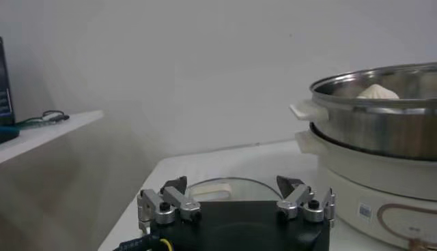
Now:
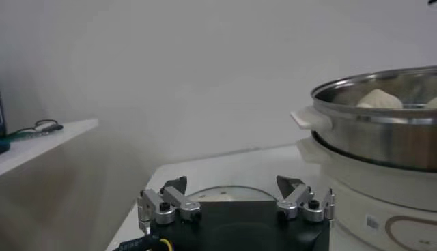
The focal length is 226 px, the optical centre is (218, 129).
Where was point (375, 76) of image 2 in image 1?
[373, 72]
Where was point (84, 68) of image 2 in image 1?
[90, 61]
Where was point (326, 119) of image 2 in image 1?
[323, 110]
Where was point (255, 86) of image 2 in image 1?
[256, 82]
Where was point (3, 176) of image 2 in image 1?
[9, 166]
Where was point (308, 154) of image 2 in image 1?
[306, 145]
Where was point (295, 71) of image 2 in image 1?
[297, 68]
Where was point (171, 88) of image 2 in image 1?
[175, 82]
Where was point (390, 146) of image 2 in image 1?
[384, 136]
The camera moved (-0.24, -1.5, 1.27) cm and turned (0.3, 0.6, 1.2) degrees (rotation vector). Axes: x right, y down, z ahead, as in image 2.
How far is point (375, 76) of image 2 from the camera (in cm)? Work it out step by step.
Match in image 1: (373, 72)
Lens distortion: small
Corrected for the turn = (373, 72) rotated by (-0.3, -0.6, -1.2) degrees = (368, 70)
Parallax in x = 368 − 375 = -7 px, too small to triangulate
Estimated depth ≈ 46.0 cm
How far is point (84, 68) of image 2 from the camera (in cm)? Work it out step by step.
Match in image 1: (90, 61)
Lens distortion: small
Corrected for the turn = (90, 61) rotated by (-0.3, -0.6, -1.2) degrees = (86, 65)
Parallax in y = 65 − 68 = -3 px, too small to triangulate
Estimated depth ≈ 67.9 cm
